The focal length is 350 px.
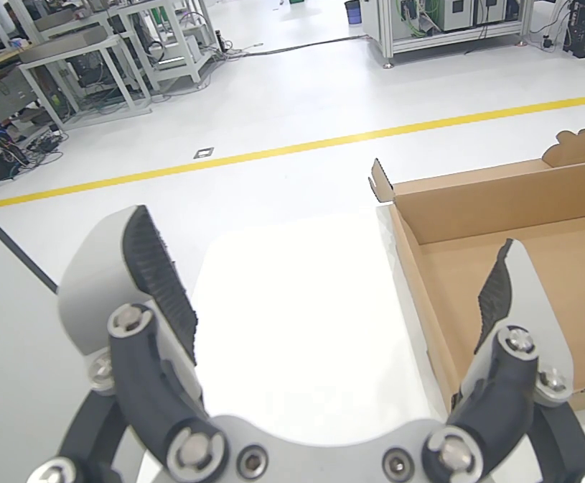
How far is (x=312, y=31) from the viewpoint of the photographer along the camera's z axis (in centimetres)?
392.5

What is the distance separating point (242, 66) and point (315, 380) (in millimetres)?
3851

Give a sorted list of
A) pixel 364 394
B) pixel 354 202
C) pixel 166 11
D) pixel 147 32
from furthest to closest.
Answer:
pixel 147 32
pixel 166 11
pixel 354 202
pixel 364 394

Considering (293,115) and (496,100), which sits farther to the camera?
(293,115)

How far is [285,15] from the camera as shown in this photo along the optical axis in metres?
4.674

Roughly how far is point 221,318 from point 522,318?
34.4 centimetres

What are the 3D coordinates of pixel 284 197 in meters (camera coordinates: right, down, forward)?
(-0.038, -0.224, 1.746)

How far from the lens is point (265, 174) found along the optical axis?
1.928 metres

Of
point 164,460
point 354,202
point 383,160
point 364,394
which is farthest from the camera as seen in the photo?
point 383,160

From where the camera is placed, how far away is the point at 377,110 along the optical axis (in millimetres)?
2184

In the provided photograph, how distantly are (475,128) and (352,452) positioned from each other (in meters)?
2.108

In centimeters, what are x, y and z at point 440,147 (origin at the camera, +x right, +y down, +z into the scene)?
(78.6, -49.8, 173.8)

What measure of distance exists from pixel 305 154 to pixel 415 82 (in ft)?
3.626

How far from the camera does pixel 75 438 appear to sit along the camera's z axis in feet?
0.257

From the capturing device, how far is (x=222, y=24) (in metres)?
4.822

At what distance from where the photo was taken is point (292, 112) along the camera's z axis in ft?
8.076

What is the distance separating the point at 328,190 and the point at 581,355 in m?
1.479

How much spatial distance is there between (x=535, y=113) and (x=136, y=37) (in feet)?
11.051

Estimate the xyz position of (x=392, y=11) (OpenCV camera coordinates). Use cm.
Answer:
(78.5, -181.1, 252.0)

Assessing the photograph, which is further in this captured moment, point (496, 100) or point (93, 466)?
point (496, 100)

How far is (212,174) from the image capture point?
2.071 metres

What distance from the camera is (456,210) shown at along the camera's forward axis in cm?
38.1

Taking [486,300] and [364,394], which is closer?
[486,300]
